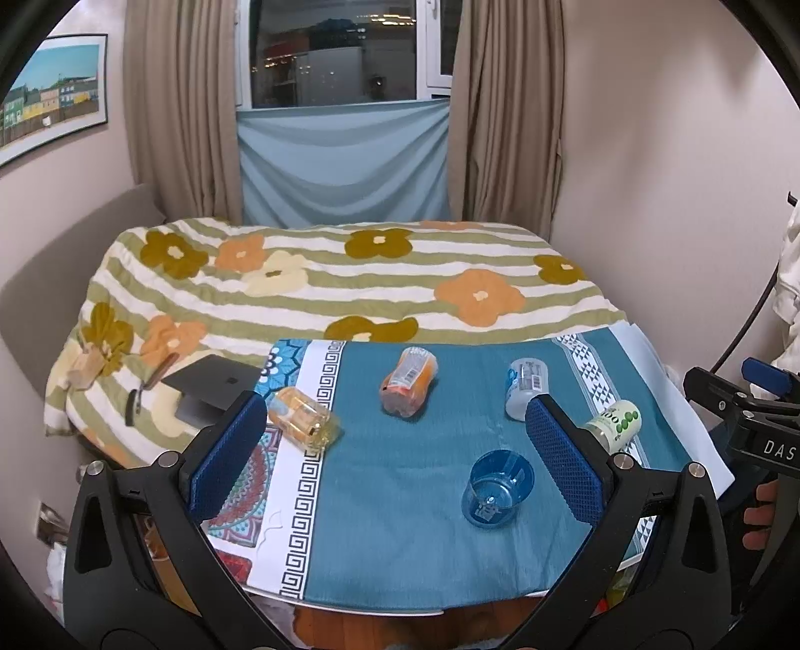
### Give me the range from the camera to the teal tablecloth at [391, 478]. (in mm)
329 mm

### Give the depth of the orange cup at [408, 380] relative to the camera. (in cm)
38.4 cm

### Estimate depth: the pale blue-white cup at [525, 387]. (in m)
0.367 m

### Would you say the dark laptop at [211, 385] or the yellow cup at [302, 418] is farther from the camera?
The dark laptop

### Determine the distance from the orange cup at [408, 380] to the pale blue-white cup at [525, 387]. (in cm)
15.3 cm

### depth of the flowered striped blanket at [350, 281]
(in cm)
100.5 cm

